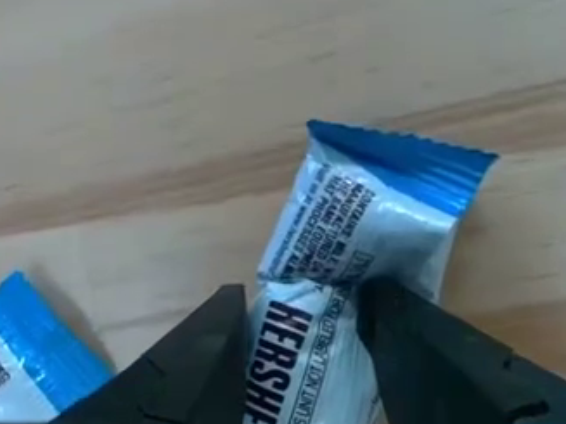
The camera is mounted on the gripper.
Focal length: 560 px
claw alignment to the blue-and-white candy at pixel <345, 289> ... right by 3 millimeters / up by 8 millimeters
